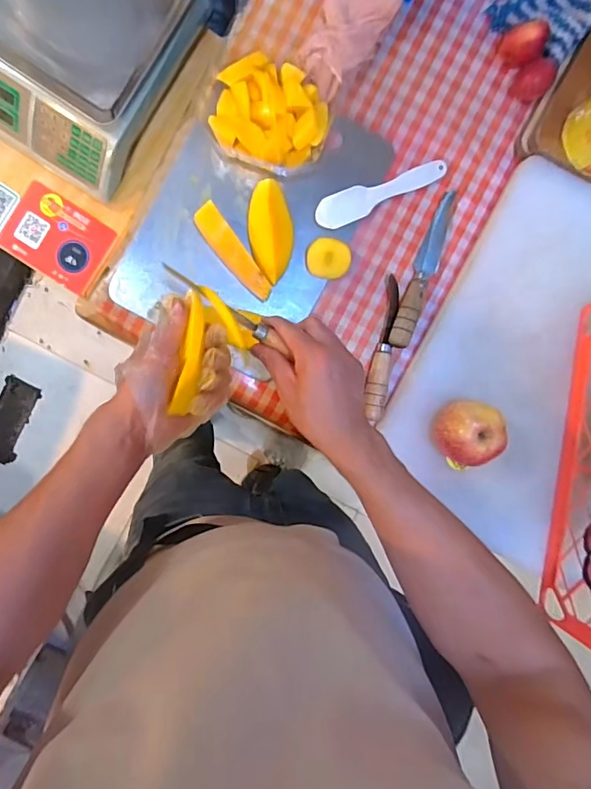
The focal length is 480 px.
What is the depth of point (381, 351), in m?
0.578
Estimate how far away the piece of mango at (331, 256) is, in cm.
59.1
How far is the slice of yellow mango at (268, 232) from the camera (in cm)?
57.4
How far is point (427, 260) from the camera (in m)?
0.573
